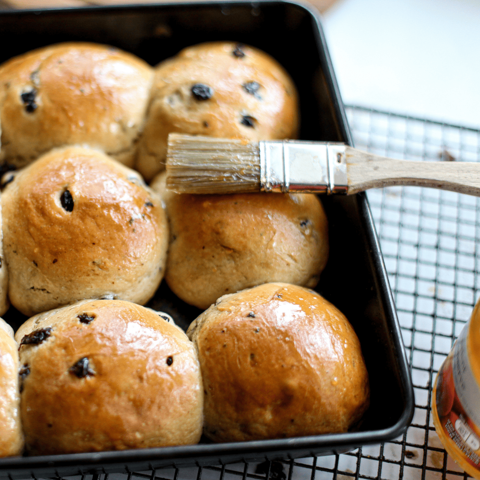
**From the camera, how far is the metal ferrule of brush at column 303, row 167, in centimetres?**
29.2 centimetres

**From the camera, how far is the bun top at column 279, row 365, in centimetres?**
26.3 centimetres

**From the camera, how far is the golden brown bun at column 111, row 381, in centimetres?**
25.6 centimetres

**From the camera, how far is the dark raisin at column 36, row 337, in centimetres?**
26.8 centimetres

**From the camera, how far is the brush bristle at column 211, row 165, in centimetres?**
28.8 centimetres

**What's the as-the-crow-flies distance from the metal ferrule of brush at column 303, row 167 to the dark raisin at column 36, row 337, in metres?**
0.135 metres

